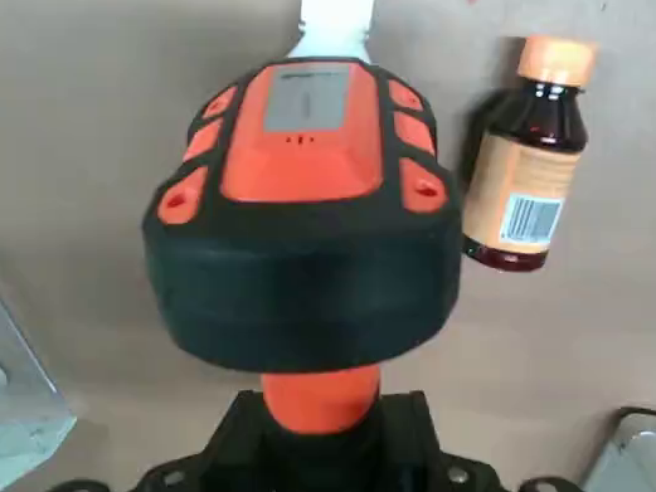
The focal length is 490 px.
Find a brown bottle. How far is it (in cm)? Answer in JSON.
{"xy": [525, 176], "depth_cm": 20.6}
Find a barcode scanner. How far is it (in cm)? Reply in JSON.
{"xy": [302, 208], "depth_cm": 8.0}
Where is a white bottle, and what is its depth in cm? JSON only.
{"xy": [336, 9], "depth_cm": 18.7}
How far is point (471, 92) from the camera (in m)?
0.229
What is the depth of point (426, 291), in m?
0.081
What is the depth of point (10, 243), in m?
0.280
